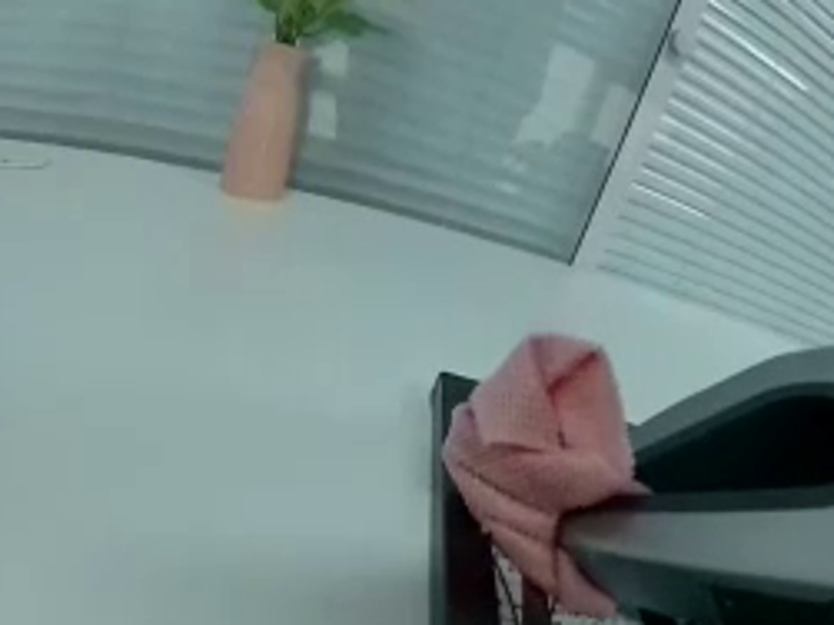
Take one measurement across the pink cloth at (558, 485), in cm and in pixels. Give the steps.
Physical size ≈ 5.1 cm
Endpoints: (499, 545), (624, 420)
Size in the image = √((624 − 499)² + (545 − 420)²) = 177 px
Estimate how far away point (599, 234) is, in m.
0.556
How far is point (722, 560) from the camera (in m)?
0.103
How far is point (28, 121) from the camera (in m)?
0.378
